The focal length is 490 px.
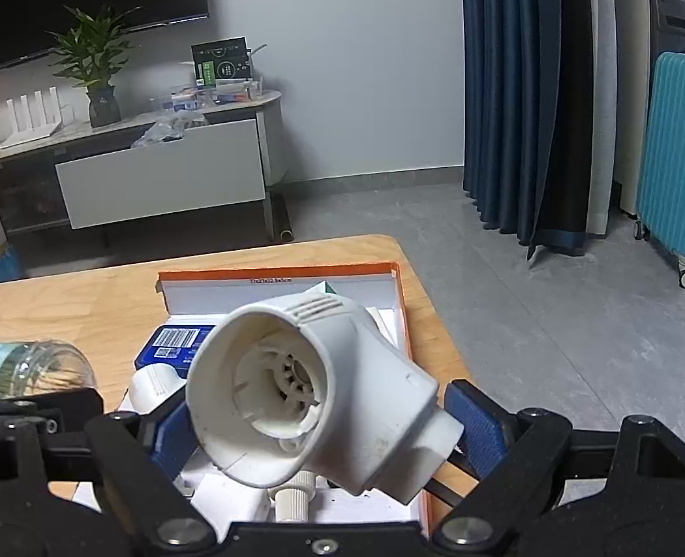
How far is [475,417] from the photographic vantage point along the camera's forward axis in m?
0.109

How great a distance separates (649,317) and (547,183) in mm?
443

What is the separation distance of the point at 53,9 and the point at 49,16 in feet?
0.094

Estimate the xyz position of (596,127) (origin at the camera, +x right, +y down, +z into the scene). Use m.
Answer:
(0.710, -0.415, 1.182)

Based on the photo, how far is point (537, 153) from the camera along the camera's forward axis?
1.218 metres

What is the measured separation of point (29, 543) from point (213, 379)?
0.070m

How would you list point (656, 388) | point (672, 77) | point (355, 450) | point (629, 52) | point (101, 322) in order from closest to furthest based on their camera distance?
point (355, 450) < point (101, 322) < point (656, 388) < point (672, 77) < point (629, 52)

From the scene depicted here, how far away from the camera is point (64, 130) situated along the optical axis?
1.386m

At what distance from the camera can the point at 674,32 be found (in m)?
1.162

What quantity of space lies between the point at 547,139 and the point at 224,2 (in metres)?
1.124

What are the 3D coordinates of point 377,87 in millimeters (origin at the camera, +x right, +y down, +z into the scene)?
(127, -673, 1631)

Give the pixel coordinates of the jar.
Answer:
[17, 371]

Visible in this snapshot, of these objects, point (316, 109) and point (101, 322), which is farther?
point (316, 109)

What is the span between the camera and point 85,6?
1.283 m

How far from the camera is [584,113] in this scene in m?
1.106

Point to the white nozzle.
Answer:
(309, 396)

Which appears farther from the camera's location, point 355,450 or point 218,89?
point 218,89

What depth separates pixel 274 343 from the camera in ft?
0.380

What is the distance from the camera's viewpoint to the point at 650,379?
84.2cm
